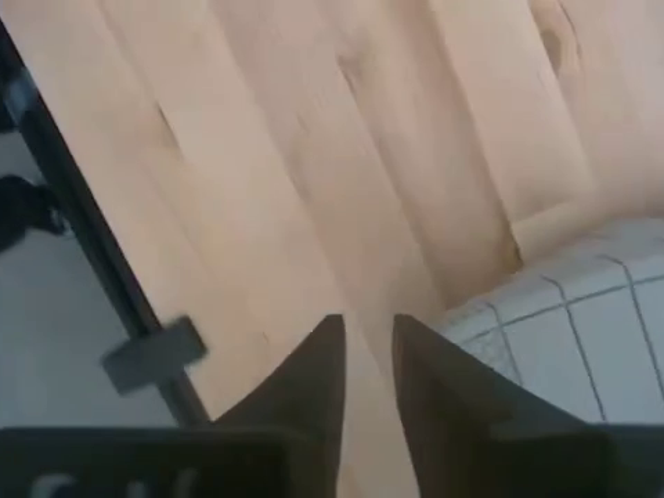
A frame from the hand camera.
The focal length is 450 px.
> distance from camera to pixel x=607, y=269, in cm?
Maybe 17.1 cm.
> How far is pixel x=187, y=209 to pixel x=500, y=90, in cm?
17.2 cm or so.
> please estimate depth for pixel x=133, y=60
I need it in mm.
233 mm.
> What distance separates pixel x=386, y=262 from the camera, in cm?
I'd say 23.8 cm.
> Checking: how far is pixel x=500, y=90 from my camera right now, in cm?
I'd estimate 22.1 cm.
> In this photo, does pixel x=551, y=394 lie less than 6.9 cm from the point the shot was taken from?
Nope.
